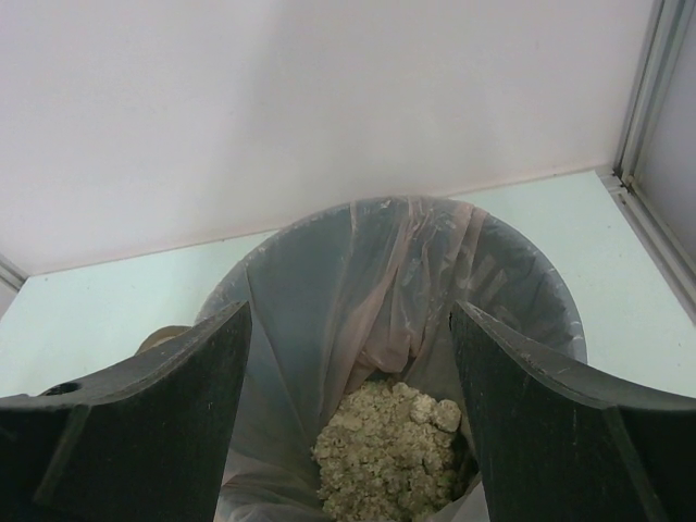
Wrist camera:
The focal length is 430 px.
### Does the photo show a bagged bin? Yes or no?
yes

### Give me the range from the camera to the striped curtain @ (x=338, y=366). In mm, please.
I can't tell, because I don't see any striped curtain.

### Compute the depth of point (x=318, y=33) in camera coordinates. In mm, please.
540 millimeters or so.

